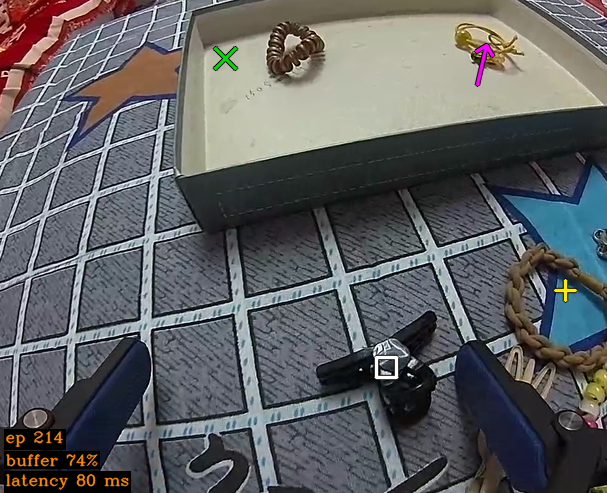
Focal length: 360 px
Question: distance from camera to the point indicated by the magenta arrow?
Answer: 22.4 centimetres

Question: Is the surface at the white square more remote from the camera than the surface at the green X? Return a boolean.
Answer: false

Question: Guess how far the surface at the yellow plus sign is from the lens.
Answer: 12.3 centimetres

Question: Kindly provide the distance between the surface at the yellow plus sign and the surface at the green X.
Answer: 26.4 centimetres

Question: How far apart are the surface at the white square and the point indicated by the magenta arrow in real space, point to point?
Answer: 25.2 centimetres

